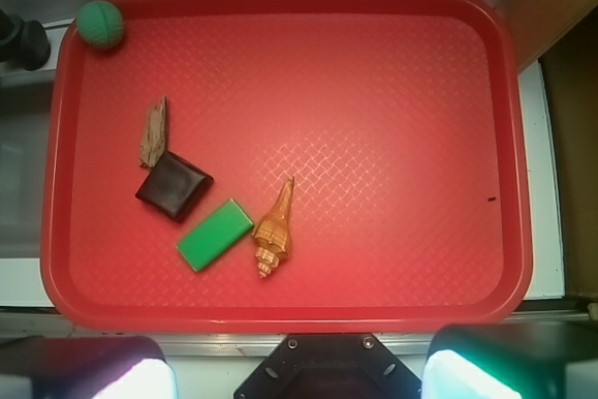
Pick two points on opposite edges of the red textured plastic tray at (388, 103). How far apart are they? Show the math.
Real size ≈ 41.6 cm
Opposite edges: (47, 159), (524, 163)
Size in the image = sqrt((524 - 47)^2 + (163 - 159)^2) = 477 px
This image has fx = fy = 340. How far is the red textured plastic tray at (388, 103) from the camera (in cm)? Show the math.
Depth = focal length * real size / size in the image = 340 * 41.6 / 477 = 29.7 cm
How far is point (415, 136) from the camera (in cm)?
29.8
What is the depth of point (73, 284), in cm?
29.3
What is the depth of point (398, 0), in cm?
30.2
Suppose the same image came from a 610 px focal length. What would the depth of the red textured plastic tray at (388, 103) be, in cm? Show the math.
Depth = focal length * real size / size in the image = 610 * 41.6 / 477 = 53.2 cm
